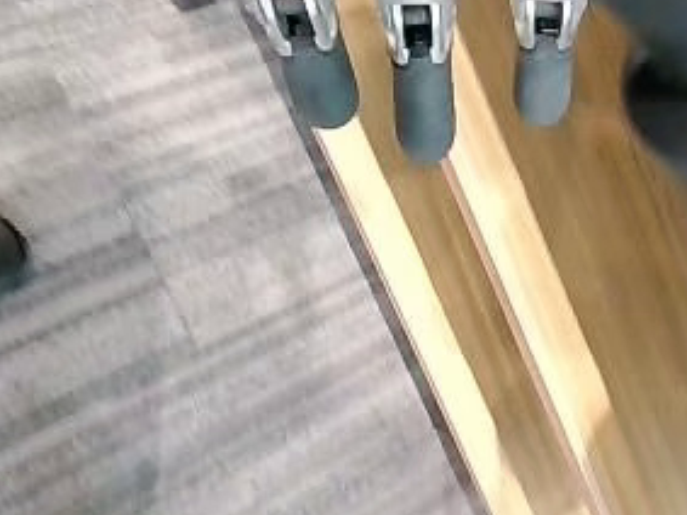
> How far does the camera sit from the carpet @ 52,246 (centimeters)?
The camera is 53.6 cm from the carpet @ 52,246.
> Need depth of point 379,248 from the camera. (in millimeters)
Roughly 501 mm.
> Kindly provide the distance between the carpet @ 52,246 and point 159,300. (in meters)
My estimate is 0.075 m.
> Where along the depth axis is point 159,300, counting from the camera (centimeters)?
Estimated at 55.3 cm.
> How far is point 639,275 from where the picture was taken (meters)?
Its depth is about 0.343 m.
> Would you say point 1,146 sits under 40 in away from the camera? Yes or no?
Yes.
